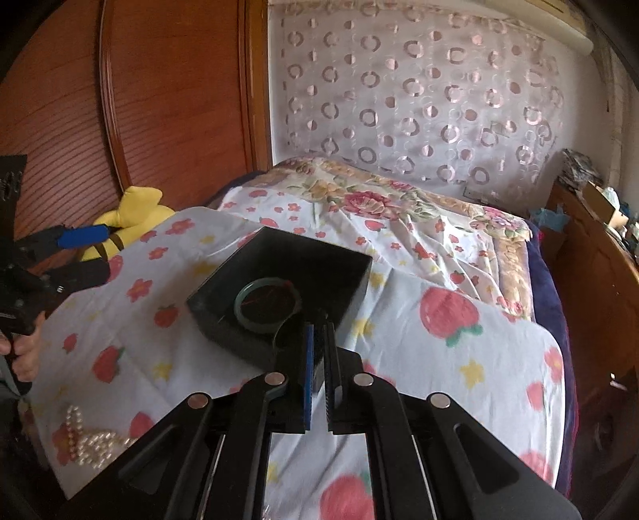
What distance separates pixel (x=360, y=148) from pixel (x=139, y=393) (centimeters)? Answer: roughly 206.0 centimetres
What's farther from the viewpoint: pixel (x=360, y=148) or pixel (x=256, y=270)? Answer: pixel (x=360, y=148)
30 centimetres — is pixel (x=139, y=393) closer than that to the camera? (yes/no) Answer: yes
